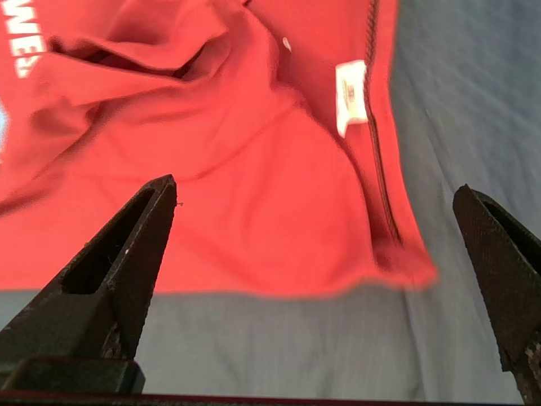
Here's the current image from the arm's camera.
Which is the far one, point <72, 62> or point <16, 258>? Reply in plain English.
Point <16, 258>, I'd say.
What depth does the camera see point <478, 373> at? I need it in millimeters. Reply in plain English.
That's 184mm.
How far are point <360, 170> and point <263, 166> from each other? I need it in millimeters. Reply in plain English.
About 49mm, straight-line.
